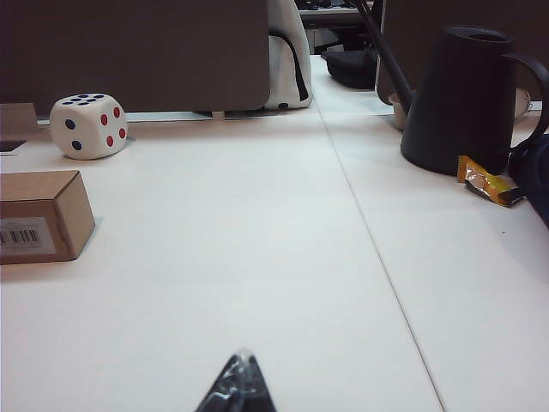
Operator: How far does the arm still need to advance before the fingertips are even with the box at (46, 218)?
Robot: Roughly 228 millimetres.
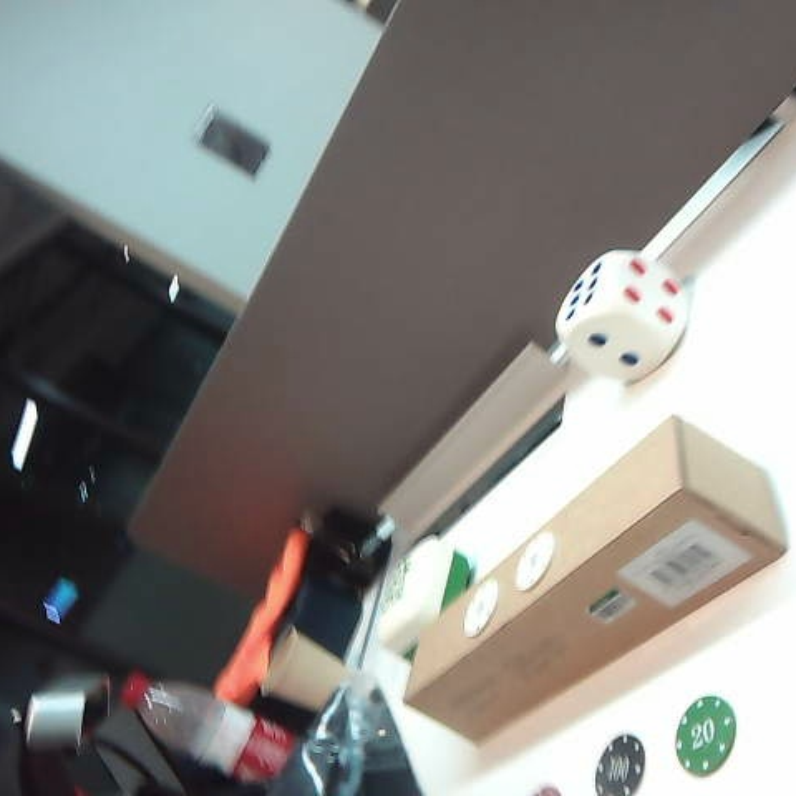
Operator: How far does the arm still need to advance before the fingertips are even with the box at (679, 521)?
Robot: Roughly 241 millimetres.
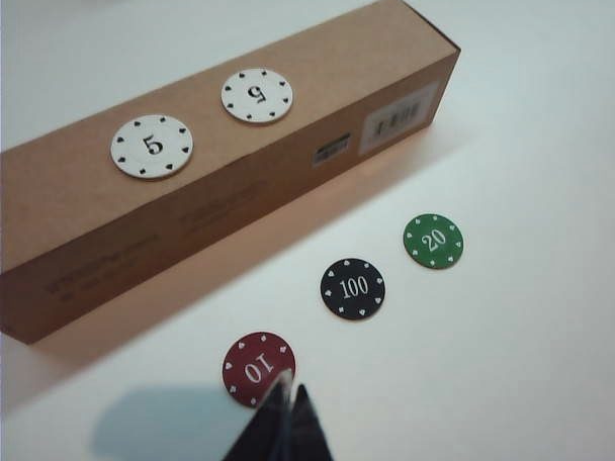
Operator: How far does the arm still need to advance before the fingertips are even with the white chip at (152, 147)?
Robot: Roughly 151 millimetres.
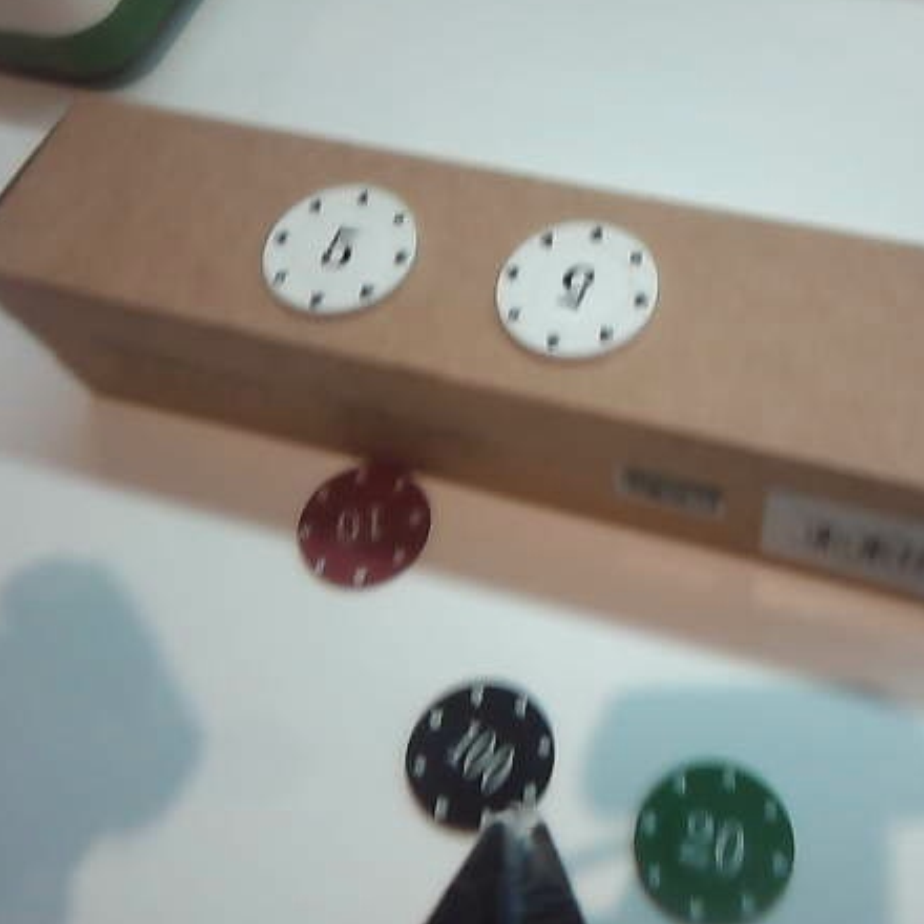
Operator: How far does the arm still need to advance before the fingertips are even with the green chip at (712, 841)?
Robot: Roughly 88 millimetres.
